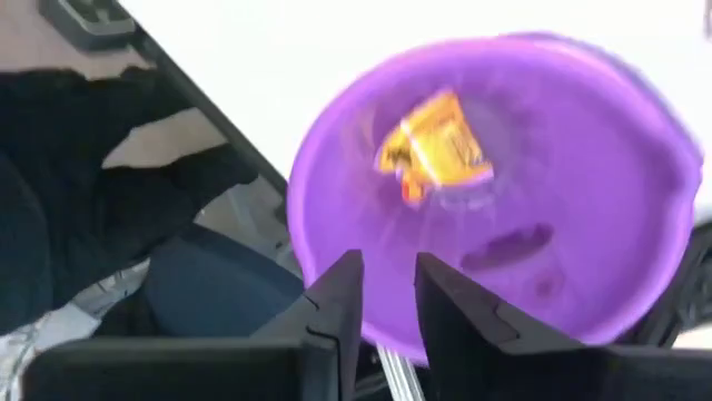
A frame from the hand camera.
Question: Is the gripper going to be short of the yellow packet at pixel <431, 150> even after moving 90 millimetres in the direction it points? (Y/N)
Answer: Y

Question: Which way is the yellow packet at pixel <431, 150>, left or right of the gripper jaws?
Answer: Easy: right.

